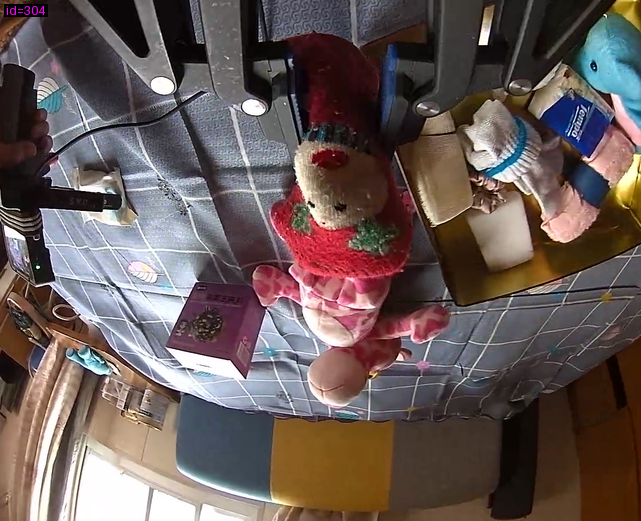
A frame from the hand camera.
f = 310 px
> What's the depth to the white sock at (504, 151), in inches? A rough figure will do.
Close to 7 inches.
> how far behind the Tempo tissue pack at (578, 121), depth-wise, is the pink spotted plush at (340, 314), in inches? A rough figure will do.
5 inches.
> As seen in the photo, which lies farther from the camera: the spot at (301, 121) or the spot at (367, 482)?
That would be the spot at (367, 482).
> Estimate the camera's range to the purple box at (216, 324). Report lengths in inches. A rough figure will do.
15 inches from the camera.
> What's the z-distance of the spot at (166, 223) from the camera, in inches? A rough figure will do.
The depth is 14 inches.
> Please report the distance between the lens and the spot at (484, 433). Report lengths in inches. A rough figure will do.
Maybe 31 inches.
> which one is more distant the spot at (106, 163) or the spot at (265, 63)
The more distant is the spot at (106, 163).
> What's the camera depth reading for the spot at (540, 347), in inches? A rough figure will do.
Approximately 19 inches.
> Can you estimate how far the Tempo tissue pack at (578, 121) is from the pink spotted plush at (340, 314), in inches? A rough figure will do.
I'd say 11 inches.
